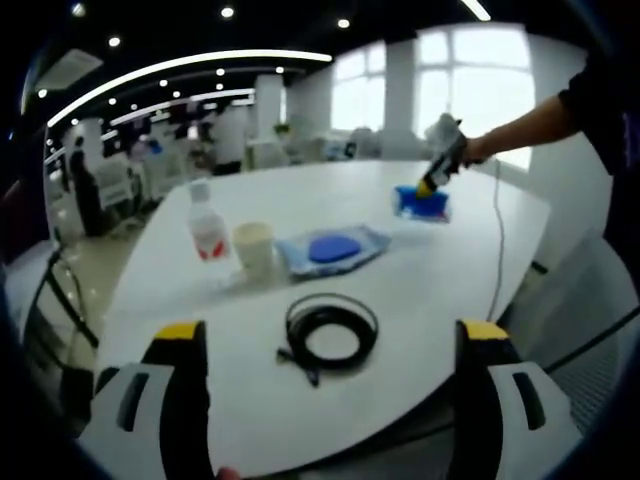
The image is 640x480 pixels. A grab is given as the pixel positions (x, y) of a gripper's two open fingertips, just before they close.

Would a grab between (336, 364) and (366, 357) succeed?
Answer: No

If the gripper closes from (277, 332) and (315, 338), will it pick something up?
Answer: Yes

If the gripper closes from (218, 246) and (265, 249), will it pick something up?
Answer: No

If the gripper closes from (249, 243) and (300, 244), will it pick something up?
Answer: No

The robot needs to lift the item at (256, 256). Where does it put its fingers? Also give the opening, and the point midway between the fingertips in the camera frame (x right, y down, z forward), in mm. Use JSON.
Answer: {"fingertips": [[229, 253], [279, 244]], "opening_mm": 86, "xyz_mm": [-122, 22, 339]}

